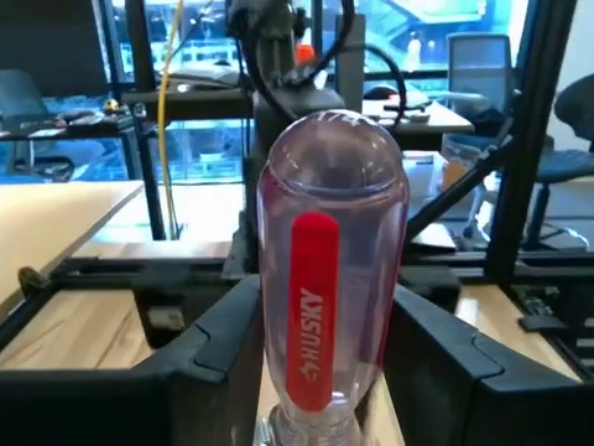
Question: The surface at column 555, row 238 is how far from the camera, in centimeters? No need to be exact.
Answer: 209 cm

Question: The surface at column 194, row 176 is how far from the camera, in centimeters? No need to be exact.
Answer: 344 cm

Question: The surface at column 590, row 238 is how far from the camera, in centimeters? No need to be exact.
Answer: 219 cm

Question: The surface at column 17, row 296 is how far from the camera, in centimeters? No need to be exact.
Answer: 66 cm

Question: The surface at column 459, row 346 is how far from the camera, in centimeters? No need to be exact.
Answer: 7 cm

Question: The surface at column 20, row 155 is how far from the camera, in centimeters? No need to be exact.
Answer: 272 cm

